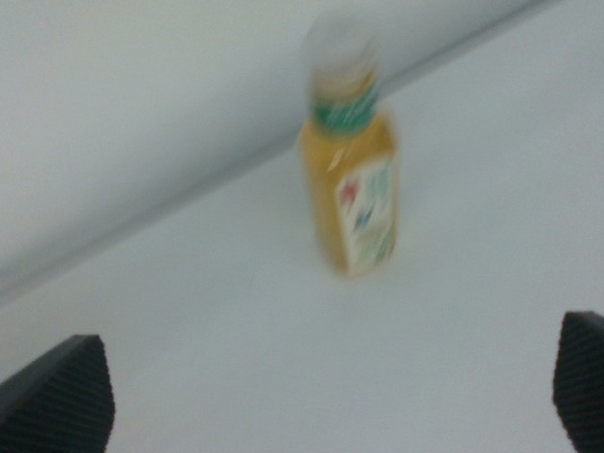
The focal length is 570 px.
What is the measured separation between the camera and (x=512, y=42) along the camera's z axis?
2.041 ft

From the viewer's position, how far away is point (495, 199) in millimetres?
505

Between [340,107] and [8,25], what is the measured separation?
0.805 ft

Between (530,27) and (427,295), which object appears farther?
(530,27)

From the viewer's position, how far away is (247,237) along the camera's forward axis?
0.528 meters

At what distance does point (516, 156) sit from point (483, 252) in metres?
0.111

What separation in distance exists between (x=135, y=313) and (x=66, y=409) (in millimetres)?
412

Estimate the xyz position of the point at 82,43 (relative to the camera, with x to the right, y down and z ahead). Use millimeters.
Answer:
(-167, -140, 441)

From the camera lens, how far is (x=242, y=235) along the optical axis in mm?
530

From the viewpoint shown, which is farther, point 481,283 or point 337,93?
point 481,283

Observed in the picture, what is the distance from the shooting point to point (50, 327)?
1.655ft

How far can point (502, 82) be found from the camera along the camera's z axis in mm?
589

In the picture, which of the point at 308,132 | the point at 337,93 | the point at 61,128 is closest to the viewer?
the point at 337,93

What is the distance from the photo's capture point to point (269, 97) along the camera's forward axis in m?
0.585

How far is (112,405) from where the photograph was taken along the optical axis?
0.120 m

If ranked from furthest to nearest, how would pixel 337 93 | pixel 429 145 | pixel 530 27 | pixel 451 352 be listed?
pixel 530 27
pixel 429 145
pixel 451 352
pixel 337 93

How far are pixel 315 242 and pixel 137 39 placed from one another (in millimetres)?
225

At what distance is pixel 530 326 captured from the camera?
43.4cm

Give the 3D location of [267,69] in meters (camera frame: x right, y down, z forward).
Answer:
(-0.034, -0.153, 0.559)

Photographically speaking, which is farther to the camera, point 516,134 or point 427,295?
point 516,134

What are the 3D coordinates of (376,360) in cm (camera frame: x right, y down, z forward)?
(5.8, 10.4, 44.0)

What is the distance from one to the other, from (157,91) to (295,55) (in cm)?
14.0

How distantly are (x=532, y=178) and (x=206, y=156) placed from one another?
32.1 cm
